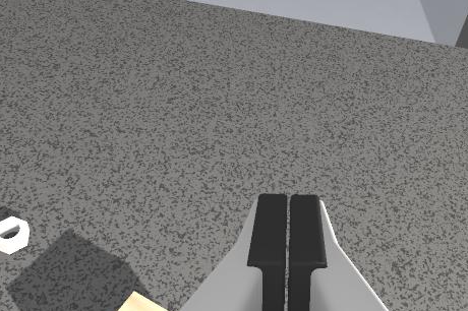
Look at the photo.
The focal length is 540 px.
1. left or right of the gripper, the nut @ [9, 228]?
Left
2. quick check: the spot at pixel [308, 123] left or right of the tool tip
Right
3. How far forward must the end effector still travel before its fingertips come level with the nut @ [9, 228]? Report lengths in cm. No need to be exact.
15cm
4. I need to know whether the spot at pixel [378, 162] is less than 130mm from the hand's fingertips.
No
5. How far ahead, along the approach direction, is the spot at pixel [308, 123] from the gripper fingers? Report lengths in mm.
257mm
